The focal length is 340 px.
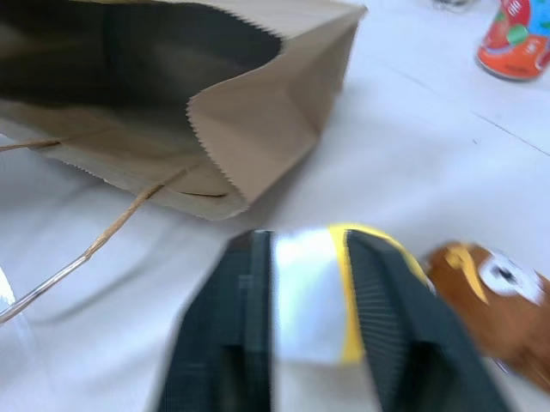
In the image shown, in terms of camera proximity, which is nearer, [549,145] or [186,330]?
[186,330]

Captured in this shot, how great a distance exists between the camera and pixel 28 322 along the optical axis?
18.8cm

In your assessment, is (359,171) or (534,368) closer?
(534,368)

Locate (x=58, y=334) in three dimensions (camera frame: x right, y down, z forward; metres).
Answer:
(-0.116, 0.070, 0.183)

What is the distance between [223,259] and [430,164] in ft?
0.746

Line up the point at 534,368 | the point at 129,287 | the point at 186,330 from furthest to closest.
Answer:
the point at 129,287, the point at 534,368, the point at 186,330

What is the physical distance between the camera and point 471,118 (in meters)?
0.292

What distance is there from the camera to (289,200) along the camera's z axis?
0.773ft

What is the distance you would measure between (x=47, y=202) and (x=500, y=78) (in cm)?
41.2

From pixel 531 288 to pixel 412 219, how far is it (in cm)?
8.0

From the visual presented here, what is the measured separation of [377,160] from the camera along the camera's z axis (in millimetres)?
260

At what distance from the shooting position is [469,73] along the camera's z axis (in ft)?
1.098

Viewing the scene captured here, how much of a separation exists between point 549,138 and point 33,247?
39.6 cm

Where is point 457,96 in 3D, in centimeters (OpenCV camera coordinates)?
(17.4, -10.2, 31.2)

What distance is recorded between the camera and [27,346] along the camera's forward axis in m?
0.180

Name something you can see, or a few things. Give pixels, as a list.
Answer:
- toy (310, 291)

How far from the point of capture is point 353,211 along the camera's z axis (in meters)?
0.230

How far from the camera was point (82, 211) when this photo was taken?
0.231 m
